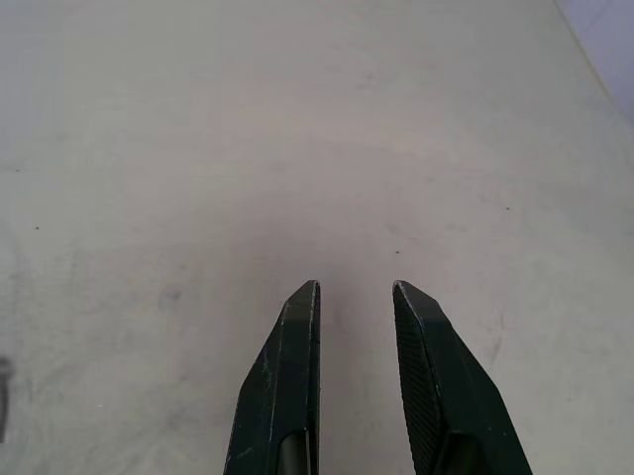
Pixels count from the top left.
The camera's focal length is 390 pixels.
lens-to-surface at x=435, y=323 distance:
0.079 m
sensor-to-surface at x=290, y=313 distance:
0.082 m
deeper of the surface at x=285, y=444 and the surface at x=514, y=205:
the surface at x=514, y=205
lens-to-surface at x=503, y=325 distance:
0.162 m
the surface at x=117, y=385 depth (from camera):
0.119 m
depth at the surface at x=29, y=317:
0.125 m
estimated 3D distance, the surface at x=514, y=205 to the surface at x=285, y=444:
0.193 m
